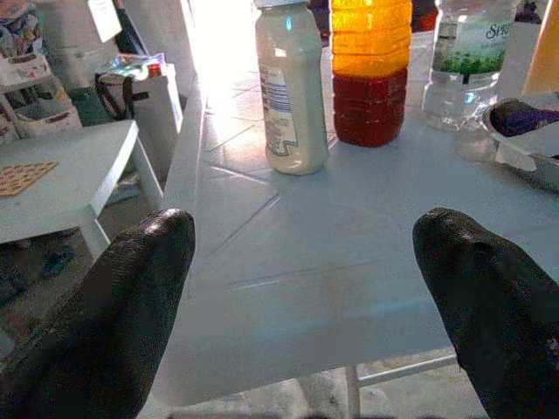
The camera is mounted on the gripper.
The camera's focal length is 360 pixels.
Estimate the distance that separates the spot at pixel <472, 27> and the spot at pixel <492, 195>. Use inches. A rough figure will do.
6
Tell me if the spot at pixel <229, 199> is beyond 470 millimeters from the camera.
No.
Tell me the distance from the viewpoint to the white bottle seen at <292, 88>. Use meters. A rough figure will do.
0.25
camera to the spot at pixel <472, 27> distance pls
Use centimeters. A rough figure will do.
29
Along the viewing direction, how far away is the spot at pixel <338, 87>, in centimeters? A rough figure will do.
32
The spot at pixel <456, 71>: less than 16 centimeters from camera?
No.
